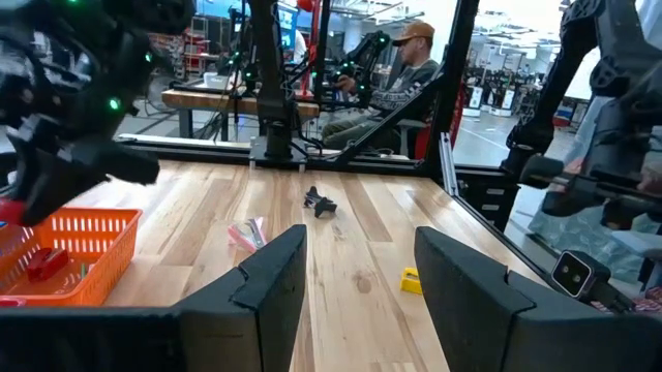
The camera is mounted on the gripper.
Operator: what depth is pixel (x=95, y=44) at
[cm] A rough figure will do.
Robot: About 29 cm.
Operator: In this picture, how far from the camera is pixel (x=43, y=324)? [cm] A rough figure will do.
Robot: About 3 cm.
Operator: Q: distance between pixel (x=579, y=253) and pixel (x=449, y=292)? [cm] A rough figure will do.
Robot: About 44 cm.
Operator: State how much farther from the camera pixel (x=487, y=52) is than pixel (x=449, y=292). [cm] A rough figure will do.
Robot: About 373 cm.
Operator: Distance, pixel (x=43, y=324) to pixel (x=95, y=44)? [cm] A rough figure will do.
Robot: About 34 cm.
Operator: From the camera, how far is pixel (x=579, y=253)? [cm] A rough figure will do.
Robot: About 41 cm.
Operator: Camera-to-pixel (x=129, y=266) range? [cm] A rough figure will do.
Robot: About 38 cm.
